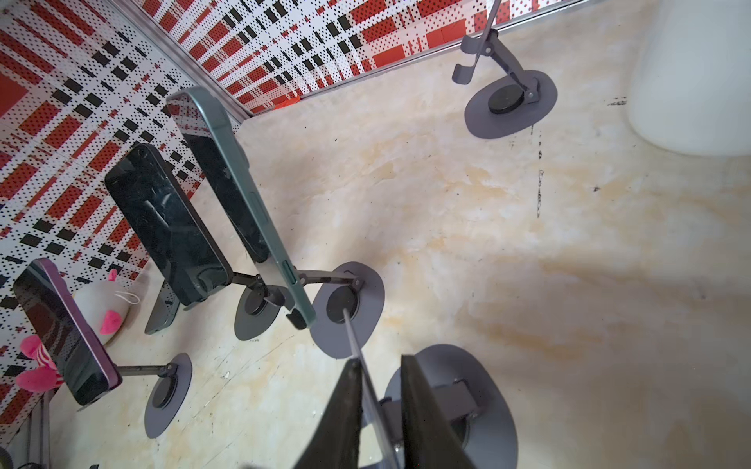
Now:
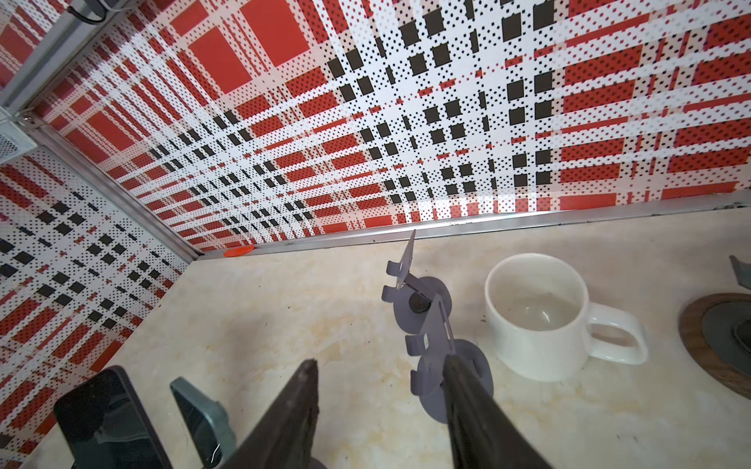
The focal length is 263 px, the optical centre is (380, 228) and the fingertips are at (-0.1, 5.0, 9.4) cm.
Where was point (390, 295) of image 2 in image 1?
[464, 74]
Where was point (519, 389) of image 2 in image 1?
[674, 176]
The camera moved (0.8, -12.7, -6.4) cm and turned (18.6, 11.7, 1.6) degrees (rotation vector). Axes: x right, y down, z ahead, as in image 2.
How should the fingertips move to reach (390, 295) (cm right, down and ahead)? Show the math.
Match in image 1: (464, 74)
Lens distortion: small, but non-square pixels can throw off triangulation
Estimated depth ~ 33.7 cm
Right of the camera ~ 1.3 cm
Down from the camera ~ 8.0 cm
Offset = (right, down, depth) - fingertips = (1.3, 8.0, 33.7) - (-0.1, 5.0, 9.4) = (1.4, 3.0, 24.3) cm
Between the fingers? no
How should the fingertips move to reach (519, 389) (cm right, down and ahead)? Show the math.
Match in image 1: (674, 176)
Lens distortion: small, but non-square pixels can throw off triangulation
Estimated depth ~ 26.5 cm
Right of the camera ~ 14.0 cm
Down from the camera ~ 15.2 cm
Offset = (right, down, depth) - fingertips = (14.0, 15.2, 26.5) - (-0.1, 5.0, 9.4) = (14.1, 10.2, 17.1) cm
Between the fingers? no
